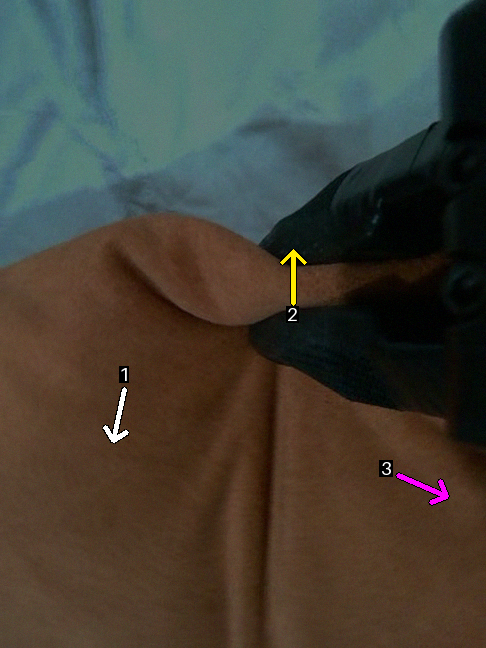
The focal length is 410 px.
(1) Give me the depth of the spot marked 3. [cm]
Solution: It's roughly 8.8 centimetres from the lens.
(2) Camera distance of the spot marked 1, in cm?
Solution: It's about 9.5 centimetres away.
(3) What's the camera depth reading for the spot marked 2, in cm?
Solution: 7.0 centimetres or so.
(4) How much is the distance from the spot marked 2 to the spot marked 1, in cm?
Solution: Somewhere around 6.0 centimetres.
